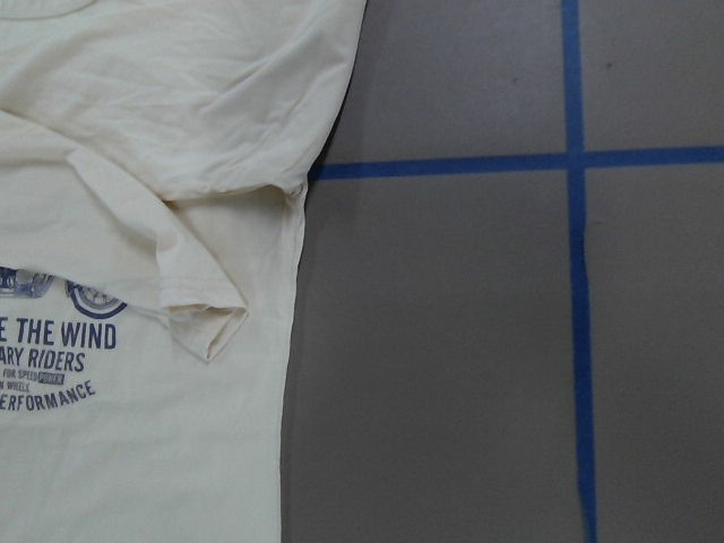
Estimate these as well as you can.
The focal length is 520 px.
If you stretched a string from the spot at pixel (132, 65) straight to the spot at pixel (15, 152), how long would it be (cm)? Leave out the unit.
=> 10.3
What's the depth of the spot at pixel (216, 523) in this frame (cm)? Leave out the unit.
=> 32.6
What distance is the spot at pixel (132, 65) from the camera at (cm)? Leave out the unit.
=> 35.4
